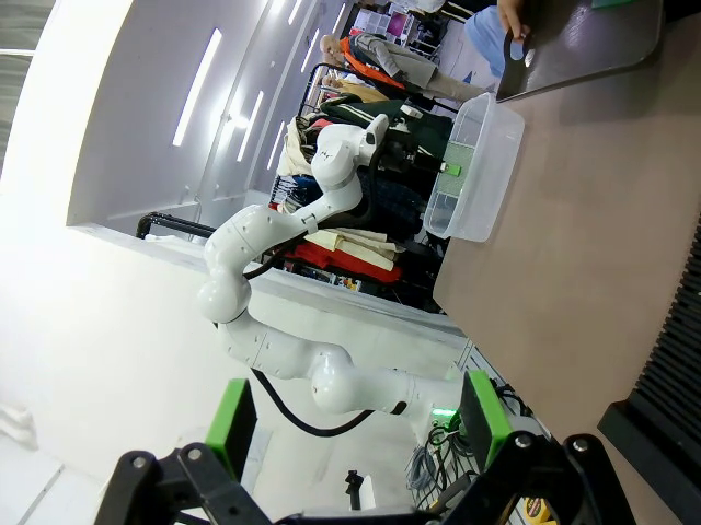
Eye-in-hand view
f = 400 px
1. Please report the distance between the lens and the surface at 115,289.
192.1 centimeters.
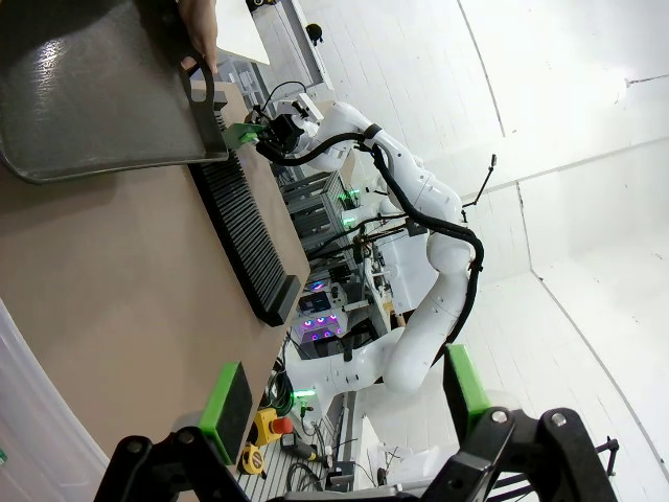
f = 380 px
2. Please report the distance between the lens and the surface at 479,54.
347.4 centimeters.
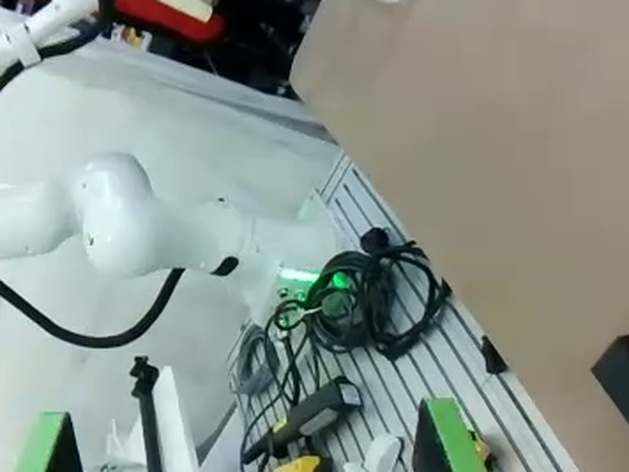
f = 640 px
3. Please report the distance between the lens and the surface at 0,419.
238.1 centimeters.
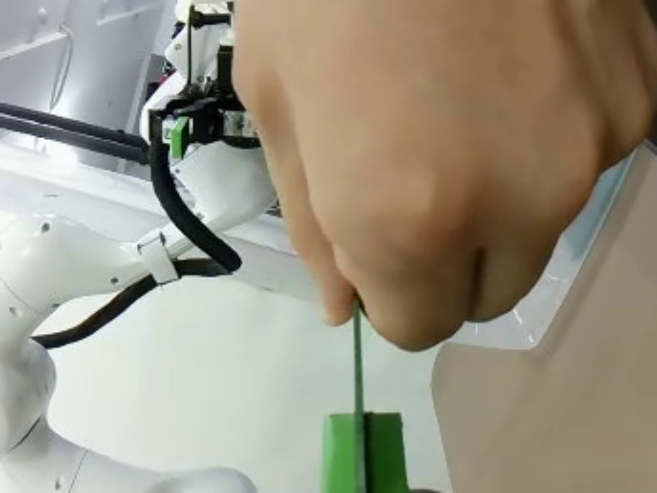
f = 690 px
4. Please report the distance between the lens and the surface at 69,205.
188.0 centimeters.
